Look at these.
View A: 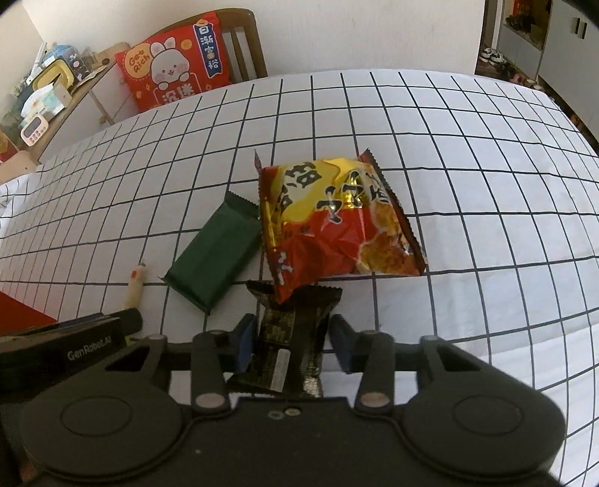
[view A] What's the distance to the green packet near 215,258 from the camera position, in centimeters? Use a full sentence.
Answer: The green packet near 215,258 lies at roughly 19.1 cm from the camera.
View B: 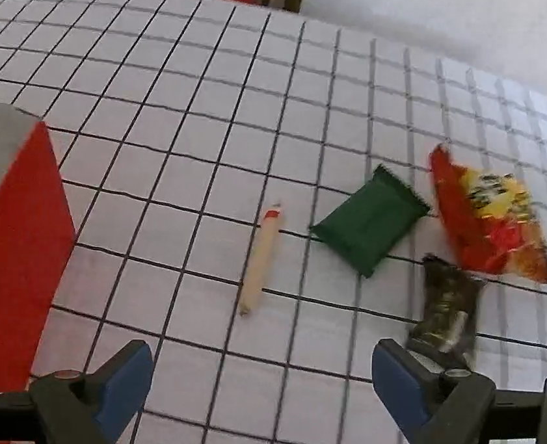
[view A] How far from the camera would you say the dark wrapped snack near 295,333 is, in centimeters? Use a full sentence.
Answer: Along the camera's viewing axis, the dark wrapped snack near 295,333 is 12.4 cm out.
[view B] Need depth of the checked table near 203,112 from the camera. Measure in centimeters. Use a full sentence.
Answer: Looking through the camera, the checked table near 203,112 is about 38.5 cm away.
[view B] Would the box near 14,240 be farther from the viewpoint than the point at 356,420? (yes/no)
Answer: no
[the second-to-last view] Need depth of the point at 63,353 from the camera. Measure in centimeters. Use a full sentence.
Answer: Seen from the camera, the point at 63,353 lies at a depth of 8.3 cm.
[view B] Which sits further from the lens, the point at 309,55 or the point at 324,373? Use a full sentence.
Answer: Seen from the camera, of the point at 324,373 and the point at 309,55 the further one is the point at 309,55.
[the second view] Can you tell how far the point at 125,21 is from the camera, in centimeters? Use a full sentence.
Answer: The point at 125,21 sits 44.6 cm from the camera.
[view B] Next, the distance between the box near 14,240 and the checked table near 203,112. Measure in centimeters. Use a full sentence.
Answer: The box near 14,240 and the checked table near 203,112 sit about 21.1 cm from each other.
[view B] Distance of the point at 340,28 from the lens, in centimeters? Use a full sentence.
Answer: The camera is separated from the point at 340,28 by 49.3 cm.
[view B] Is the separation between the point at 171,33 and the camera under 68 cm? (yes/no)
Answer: yes
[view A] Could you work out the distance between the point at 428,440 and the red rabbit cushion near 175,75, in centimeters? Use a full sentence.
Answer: The distance separating the point at 428,440 and the red rabbit cushion near 175,75 is roughly 93.1 cm.
